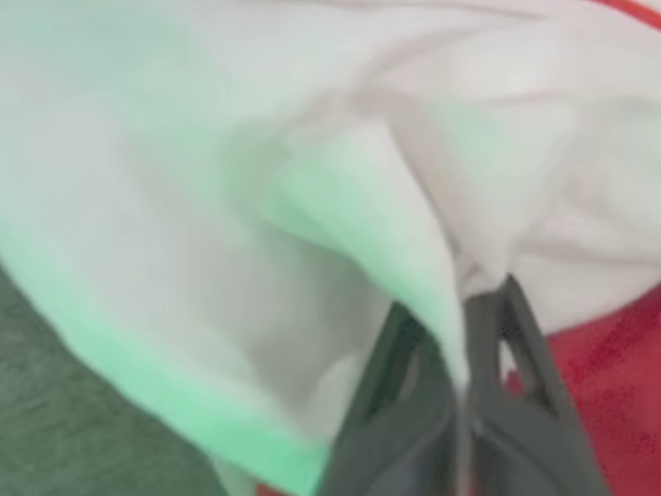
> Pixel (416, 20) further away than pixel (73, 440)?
Yes
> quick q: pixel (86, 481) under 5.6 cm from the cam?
No
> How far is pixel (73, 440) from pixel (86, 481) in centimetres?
0.6
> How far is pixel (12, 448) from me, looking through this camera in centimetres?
11.7
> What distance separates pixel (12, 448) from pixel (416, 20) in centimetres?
9.1
